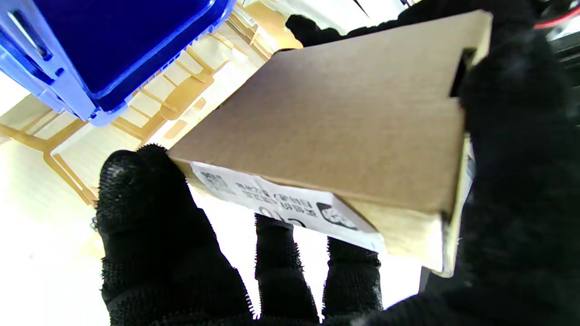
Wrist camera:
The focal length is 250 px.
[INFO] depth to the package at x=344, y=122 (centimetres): 7.7
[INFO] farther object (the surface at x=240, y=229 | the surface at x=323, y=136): surface at x=240, y=229
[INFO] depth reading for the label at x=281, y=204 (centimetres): 8.0
